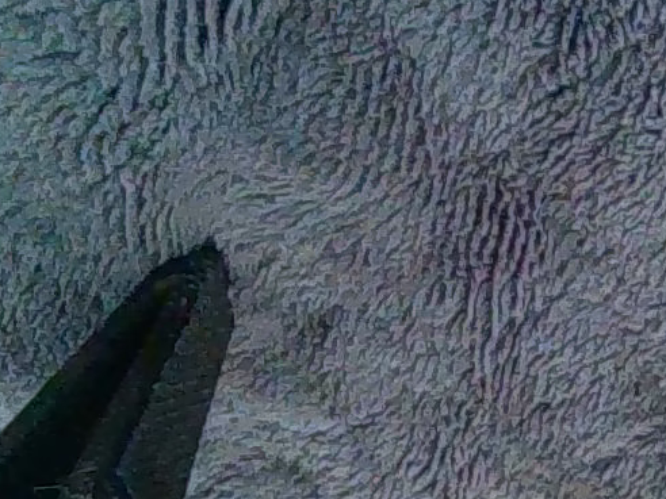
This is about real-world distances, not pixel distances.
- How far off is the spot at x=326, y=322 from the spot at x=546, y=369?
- 0.032 m.
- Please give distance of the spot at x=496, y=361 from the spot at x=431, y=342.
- 0.010 m.
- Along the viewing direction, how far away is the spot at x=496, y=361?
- 0.125 m.
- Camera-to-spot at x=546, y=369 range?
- 0.124 m.
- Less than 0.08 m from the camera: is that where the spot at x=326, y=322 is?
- No.
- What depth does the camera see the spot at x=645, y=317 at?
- 0.117 m.
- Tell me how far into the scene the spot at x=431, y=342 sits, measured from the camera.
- 0.125 m.
